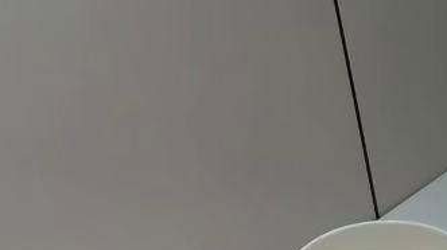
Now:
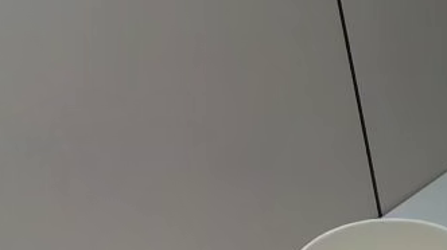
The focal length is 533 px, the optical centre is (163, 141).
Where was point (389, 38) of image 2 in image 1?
[387, 39]
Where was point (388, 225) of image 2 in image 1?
[385, 227]
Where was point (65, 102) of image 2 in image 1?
[63, 104]
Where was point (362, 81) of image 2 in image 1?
[360, 82]
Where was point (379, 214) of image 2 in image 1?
[376, 215]
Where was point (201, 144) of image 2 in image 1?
[199, 145]
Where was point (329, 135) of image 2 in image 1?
[327, 135]
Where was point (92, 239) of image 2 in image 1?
[90, 241]
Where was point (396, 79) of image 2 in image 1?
[394, 80]
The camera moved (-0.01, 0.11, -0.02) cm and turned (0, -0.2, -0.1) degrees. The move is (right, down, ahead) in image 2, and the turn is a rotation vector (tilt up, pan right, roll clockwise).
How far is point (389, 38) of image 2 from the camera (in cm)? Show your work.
In image 1: (387, 39)
Lens distortion: small
With the camera's turn undone = (387, 39) rotated by (0, 0.2, 0.1) degrees = (389, 39)
Parallax in y = 39 - 38 = 1 px, too small to triangulate
Depth by eye ≈ 48.2 cm
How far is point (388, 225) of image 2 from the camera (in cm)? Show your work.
In image 1: (385, 227)
Lens distortion: small
With the camera's turn undone = (385, 227) rotated by (0, 0.2, 0.1) degrees = (387, 228)
Parallax in y = 228 - 225 = 3 px, too small to triangulate
Depth by eye ≈ 28.9 cm
